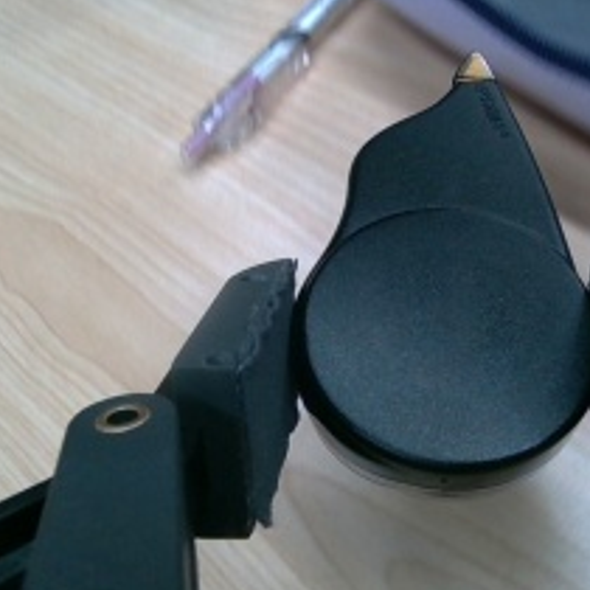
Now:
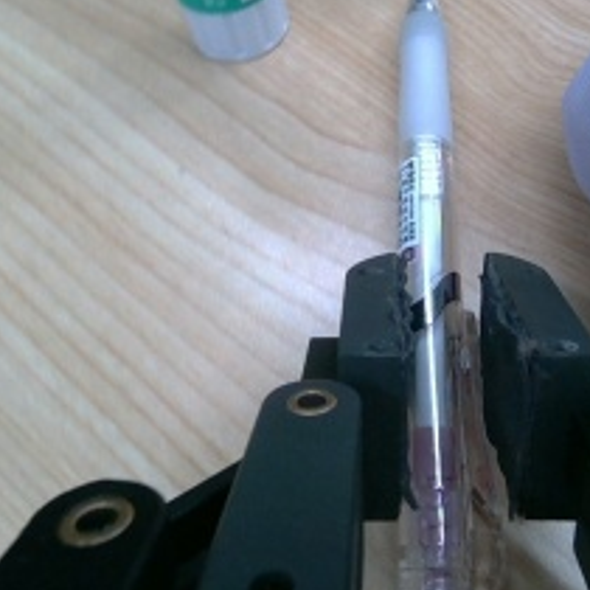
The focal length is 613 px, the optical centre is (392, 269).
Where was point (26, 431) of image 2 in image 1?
[77, 115]
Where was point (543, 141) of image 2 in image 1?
out of view
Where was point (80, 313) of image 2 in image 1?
[105, 71]
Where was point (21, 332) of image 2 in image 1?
[73, 80]
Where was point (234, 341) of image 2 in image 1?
[188, 77]
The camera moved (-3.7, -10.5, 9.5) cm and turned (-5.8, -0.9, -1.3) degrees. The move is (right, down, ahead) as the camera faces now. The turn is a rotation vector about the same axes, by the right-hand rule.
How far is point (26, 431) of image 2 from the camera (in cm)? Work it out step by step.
Same point in image 1: (77, 115)
Lens distortion: small
Without the rotation = (77, 115) rotated by (5.8, 0.9, 1.3) degrees = (84, 41)
Shift in y = 41 − 431 = -390 px
Pixels from centre = 41 − 269 = -228 px
Depth = (focal length × move down − pixels from centre × move ahead) ÷ shift = (613 × (-10.5) − (-228) × 9.5) ÷ (-390) = (-6436.5 − (-2166)) ÷ (-390) = -4270.5 ÷ (-390) = 10.9 cm
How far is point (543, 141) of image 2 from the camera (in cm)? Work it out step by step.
Same point in image 1: out of view, so can't triangulate
Depth by eye ≈ 13.5 cm
